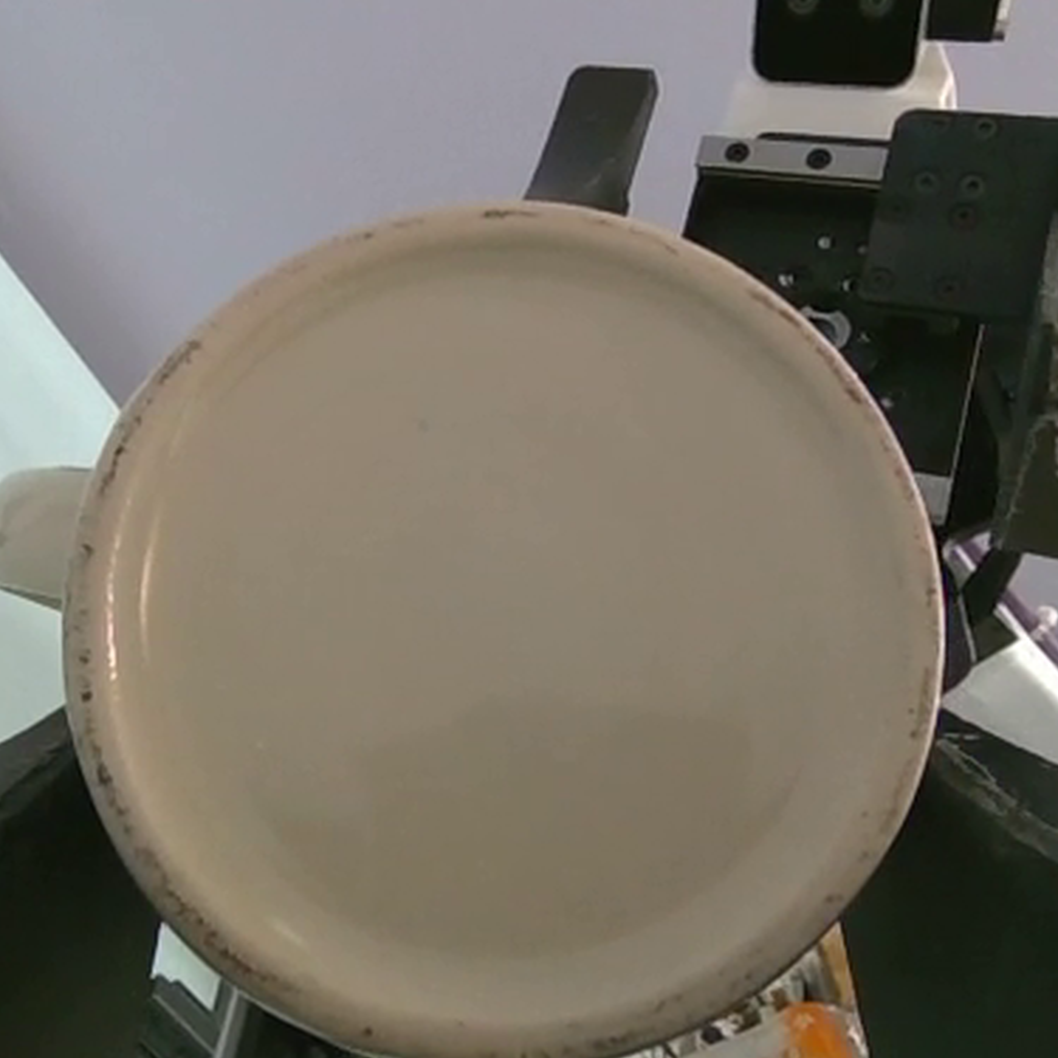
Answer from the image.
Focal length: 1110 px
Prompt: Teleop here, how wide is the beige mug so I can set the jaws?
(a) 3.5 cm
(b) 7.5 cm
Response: b

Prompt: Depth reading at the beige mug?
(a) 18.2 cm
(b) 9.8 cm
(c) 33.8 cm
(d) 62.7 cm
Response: b

